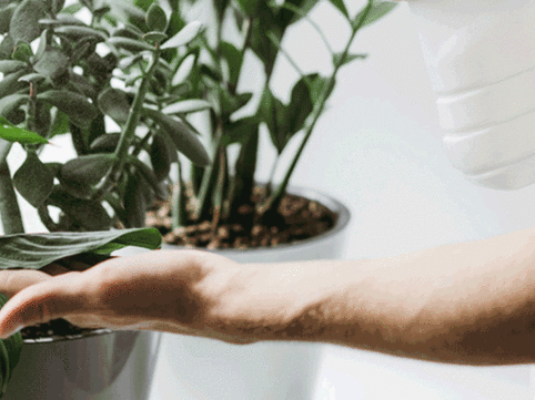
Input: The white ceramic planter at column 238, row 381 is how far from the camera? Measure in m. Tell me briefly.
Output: 1.064 meters from the camera.
